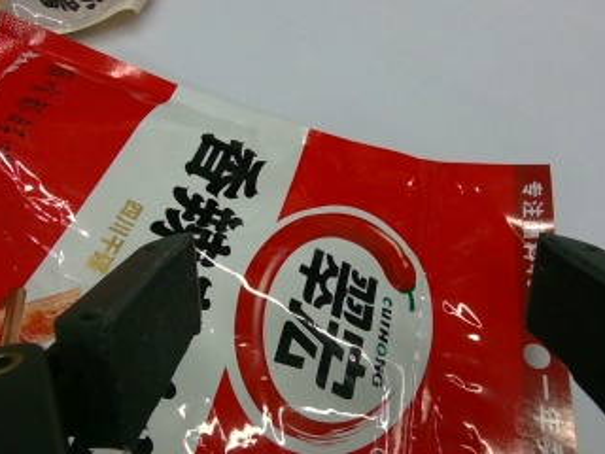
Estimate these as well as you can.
From this vantage point, how far off is point (76, 120)? No need to be exact.

I'd estimate 0.14 m.

Find the depth of point (526, 89). No need to be exact.

That's 0.22 m.

Which is farther away in this picture, point (91, 148) or point (358, 53)?

Point (358, 53) is the farther one.

Depth comparison between point (290, 84) and point (34, 87): which is farther?

Looks like point (290, 84).

